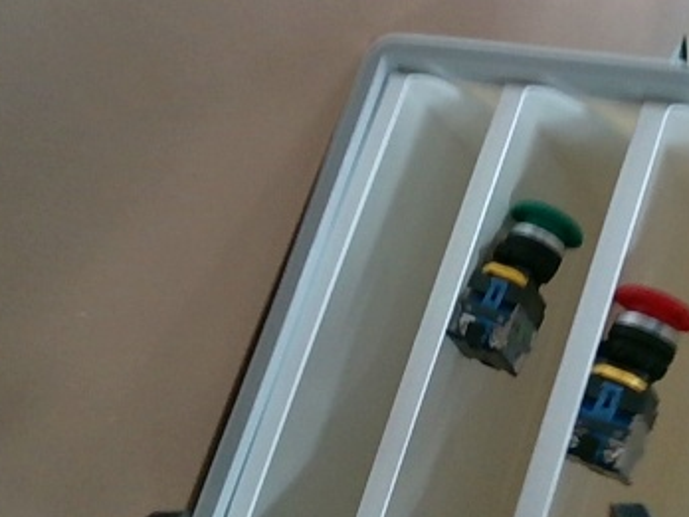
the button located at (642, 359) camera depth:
11.7 inches
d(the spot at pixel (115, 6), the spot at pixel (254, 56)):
2.7 inches
